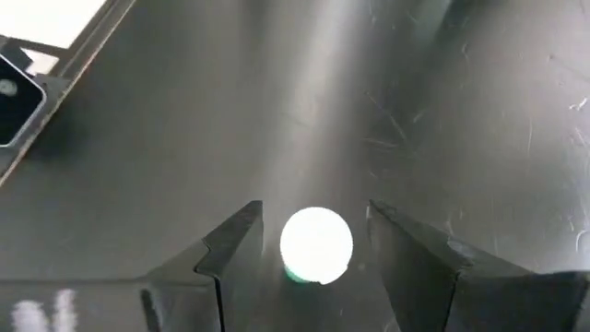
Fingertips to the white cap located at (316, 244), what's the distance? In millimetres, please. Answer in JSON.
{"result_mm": 12}
